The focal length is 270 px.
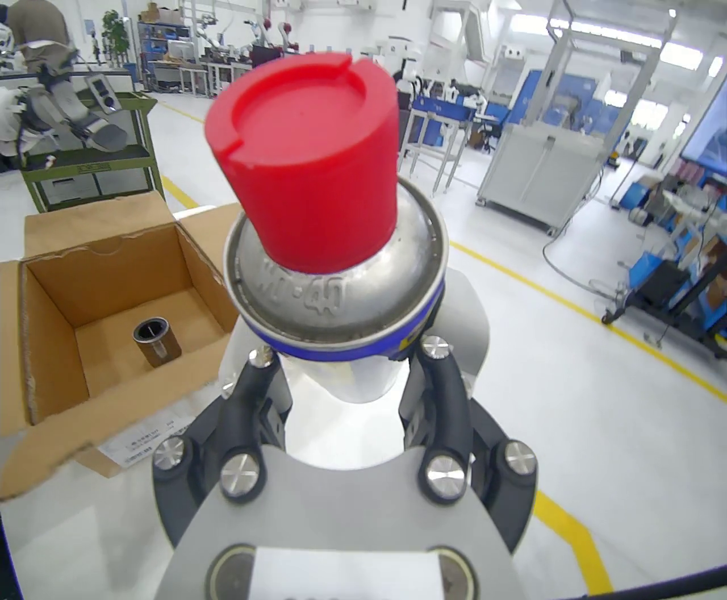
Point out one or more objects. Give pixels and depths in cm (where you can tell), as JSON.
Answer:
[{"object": "cylinder", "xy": [157, 342], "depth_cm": 40.4}, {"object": "green cart", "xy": [91, 163], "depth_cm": 135.8}, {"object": "box", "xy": [50, 363]}, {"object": "red cap", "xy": [304, 163], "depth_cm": 4.3}]

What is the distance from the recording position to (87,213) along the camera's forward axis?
1.517 feet

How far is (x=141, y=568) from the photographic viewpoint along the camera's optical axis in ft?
0.89

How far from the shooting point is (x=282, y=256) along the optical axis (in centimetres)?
6.4

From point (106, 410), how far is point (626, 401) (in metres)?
2.04

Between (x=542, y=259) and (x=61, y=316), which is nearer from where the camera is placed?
(x=61, y=316)

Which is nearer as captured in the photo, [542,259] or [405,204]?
[405,204]

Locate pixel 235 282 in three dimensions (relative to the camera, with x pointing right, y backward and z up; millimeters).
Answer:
(-33, -76, 3)

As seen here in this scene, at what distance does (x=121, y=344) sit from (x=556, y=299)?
2.46 meters

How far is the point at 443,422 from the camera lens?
6.8 centimetres

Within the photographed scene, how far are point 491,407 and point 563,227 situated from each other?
9.205ft

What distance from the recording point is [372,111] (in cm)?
4.6

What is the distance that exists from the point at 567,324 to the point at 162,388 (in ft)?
7.33

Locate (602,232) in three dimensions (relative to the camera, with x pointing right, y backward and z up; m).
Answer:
(3.435, -3.459, 0.819)

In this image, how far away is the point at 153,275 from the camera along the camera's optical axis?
519 mm

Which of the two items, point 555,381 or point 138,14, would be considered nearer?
point 555,381

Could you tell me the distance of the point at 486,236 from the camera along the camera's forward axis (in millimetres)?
2677

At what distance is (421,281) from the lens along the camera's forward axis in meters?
0.07
